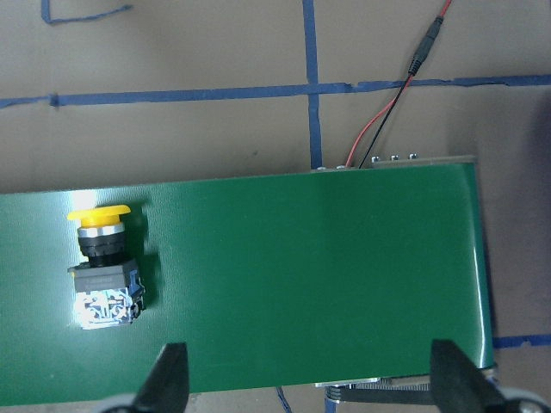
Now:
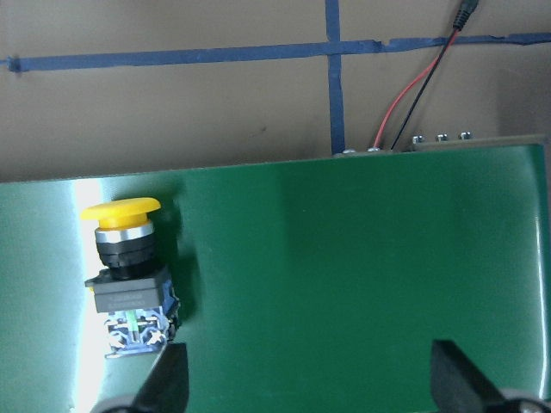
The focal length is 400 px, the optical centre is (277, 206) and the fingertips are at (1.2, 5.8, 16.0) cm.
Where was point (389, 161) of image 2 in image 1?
[350, 175]
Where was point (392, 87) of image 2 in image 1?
[360, 119]
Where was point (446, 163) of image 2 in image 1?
[397, 177]
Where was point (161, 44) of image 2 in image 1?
[173, 85]
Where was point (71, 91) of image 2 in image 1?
[98, 122]
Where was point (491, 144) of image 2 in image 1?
[433, 162]
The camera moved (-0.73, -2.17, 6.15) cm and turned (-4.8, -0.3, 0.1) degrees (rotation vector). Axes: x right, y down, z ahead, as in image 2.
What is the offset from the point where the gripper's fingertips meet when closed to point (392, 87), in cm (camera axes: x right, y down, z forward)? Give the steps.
In image 1: (360, 119)
Lens distortion: small
Without the rotation = (360, 119) rotated by (4.8, 0.3, -0.1) degrees = (364, 83)
Shift in x = 364 - 392 = -28 px
Pixels from centre = 364 - 277 = 87 px
Depth = (focal length × move right - pixels from centre × move ahead) / shift = (400 × (-0.73) - 87 × 6.15) / (-28) = (-292 - 535.05) / (-28) = -827.05 / (-28) = 29.5 cm
Right of the camera = (x - centre x) × depth / focal length = (392 - 277) × 29.5 / 400 = 8.5 cm
Down from the camera = (y - centre y) × depth / focal length = (87 - 206) × 29.5 / 400 = -8.8 cm
From the fingertips = (right, down, depth) - fingertips = (8.5, -8.8, 29.5) - (1.2, 5.8, 16.0) = (7.3, -14.6, 13.5) cm
If I closed now, would that point be between the fingertips? no
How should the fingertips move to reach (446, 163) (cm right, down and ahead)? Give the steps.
In image 1: (397, 177)
Lens distortion: small
Without the rotation = (397, 177) rotated by (4.8, 0.3, -0.1) degrees = (400, 143)
Shift in x = 400 - 446 = -46 px
Pixels from centre = 400 - 277 = 123 px
Depth = (focal length × move right - pixels from centre × move ahead) / shift = (400 × (-0.73) - 123 × 6.15) / (-46) = (-292 - 756.45) / (-46) = -1048.45 / (-46) = 22.8 cm
Right of the camera = (x - centre x) × depth / focal length = (446 - 277) × 22.8 / 400 = 9.6 cm
Down from the camera = (y - centre y) × depth / focal length = (163 - 206) × 22.8 / 400 = -2.5 cm
From the fingertips = (right, down, depth) - fingertips = (9.6, -2.5, 22.8) - (1.2, 5.8, 16.0) = (8.4, -8.3, 6.8) cm
If I closed now, would that point be between the fingertips? no
